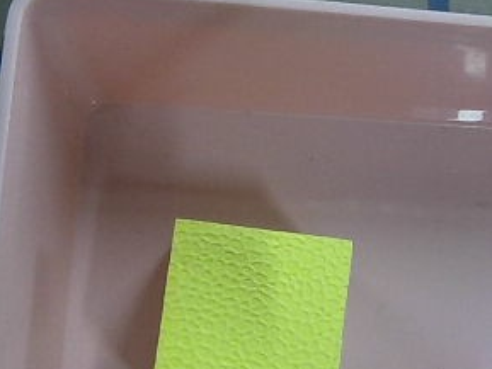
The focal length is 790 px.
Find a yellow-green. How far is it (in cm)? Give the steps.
Position in the image: (251, 334)
Edge pixels: (161, 314), (340, 336)
Size in pixels = sqrt((340 - 161)^2 + (336 - 314)^2) = 180 px
Physical size: about 5.9 cm
Distance = focal length * physical size / size in pixels = 790 * 5.9 / 180 = 25.9 cm
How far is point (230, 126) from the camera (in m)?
0.34
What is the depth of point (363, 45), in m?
0.28
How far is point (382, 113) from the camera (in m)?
0.34
